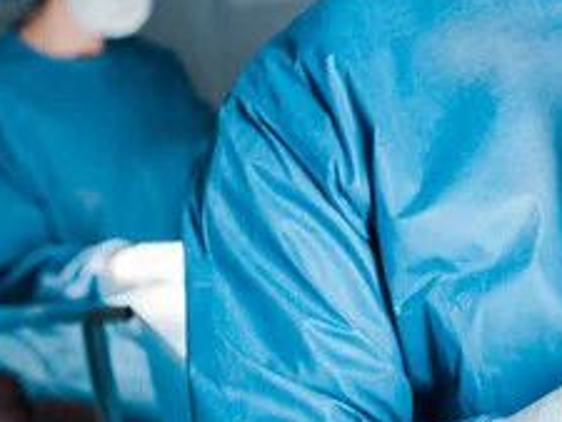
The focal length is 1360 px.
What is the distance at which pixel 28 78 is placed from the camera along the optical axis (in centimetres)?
267

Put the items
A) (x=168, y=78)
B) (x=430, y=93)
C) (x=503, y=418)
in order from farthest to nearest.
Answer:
(x=168, y=78), (x=430, y=93), (x=503, y=418)

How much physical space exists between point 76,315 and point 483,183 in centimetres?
103

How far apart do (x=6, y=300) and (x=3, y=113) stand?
350 mm

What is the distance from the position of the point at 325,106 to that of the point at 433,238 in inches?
5.1

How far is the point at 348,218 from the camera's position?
95 cm

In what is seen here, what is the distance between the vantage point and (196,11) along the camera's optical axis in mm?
3677

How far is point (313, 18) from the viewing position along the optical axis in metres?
1.03

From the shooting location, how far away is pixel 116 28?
9.02ft

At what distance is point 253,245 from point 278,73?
0.14 metres

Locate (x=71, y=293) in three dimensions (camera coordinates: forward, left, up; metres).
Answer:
(2.27, 0.34, -0.14)

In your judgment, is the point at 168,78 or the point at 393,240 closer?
the point at 393,240

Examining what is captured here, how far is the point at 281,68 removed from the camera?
1005 millimetres

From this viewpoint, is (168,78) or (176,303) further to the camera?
(168,78)

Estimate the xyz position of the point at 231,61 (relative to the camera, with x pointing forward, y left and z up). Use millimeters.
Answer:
(3683, 130, 399)

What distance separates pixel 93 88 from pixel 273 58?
1764 mm

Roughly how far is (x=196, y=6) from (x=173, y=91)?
0.82m

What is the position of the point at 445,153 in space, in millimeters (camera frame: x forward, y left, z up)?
(967, -118, 41)

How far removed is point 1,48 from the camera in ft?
8.89

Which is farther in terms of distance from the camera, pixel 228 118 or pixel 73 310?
pixel 73 310

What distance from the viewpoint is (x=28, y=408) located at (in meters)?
2.20

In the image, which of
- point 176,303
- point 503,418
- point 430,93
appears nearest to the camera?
point 503,418

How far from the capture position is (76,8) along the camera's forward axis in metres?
2.73
